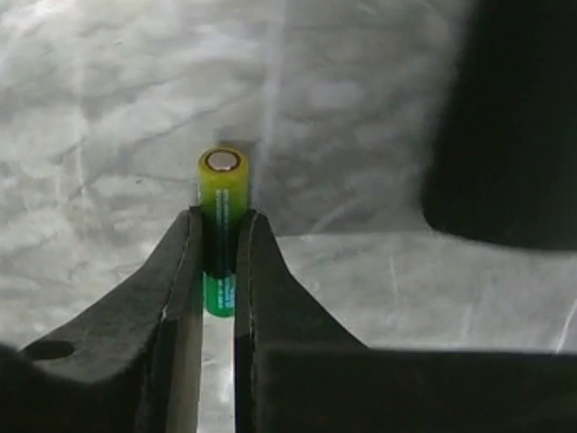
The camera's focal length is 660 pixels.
> How far are you from the green-and-yellow battery? Measure from the fingertips. (Unit: mm) Digits only.
18
